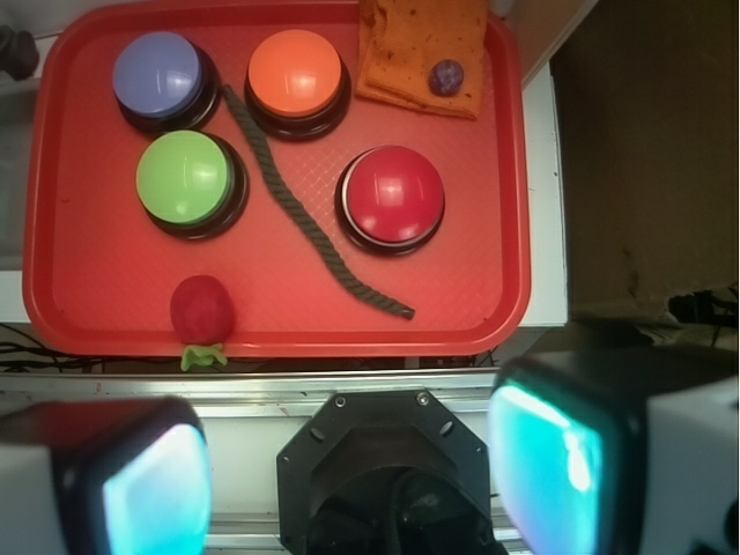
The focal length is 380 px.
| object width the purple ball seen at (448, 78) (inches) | 1.0 |
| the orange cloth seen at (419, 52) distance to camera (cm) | 29.9 |
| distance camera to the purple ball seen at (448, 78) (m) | 0.289 |
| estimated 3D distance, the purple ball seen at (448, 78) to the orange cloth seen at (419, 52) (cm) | 3.5 |
